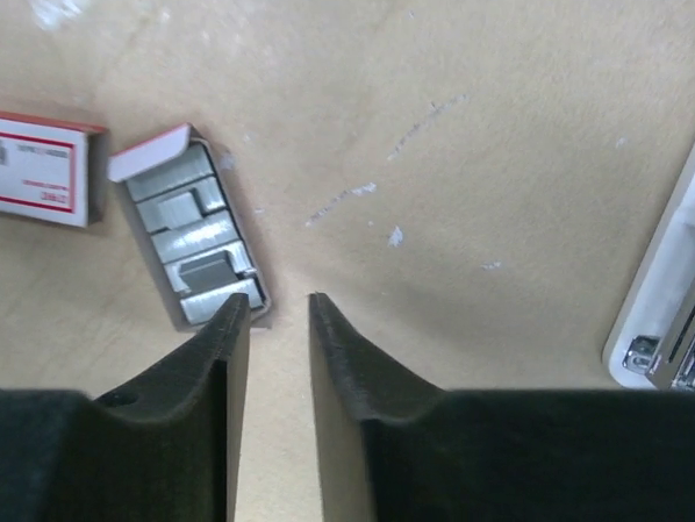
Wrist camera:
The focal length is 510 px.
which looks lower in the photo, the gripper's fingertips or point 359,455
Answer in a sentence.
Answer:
In the photo, point 359,455 appears lower than the gripper's fingertips.
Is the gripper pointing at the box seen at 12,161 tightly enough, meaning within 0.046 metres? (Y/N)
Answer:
N
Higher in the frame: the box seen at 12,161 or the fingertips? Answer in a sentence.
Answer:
In the frame, the box seen at 12,161 appears higher than the fingertips.
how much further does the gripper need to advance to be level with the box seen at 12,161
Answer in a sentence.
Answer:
The remaining forward travel before the fingers are even with the box seen at 12,161 is 67 millimetres.
